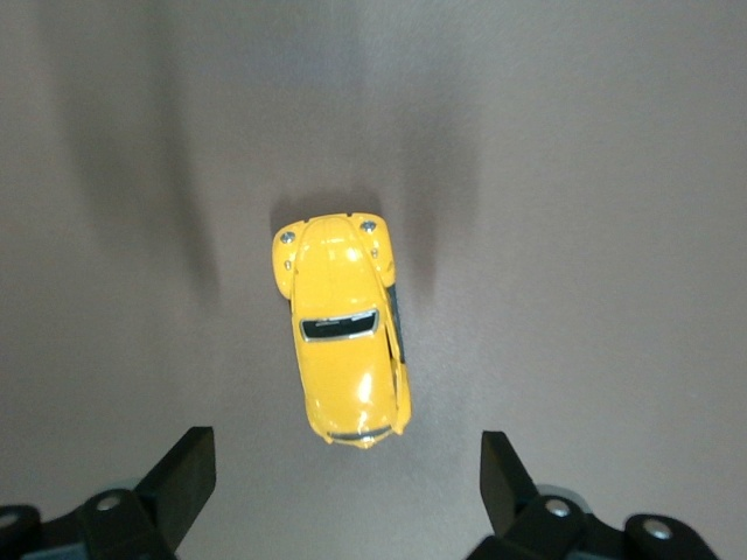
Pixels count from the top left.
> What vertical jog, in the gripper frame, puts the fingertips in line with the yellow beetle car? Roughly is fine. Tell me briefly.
Estimate: 5 centimetres up.
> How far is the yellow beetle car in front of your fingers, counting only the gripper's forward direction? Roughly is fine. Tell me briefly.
1 centimetre ahead.
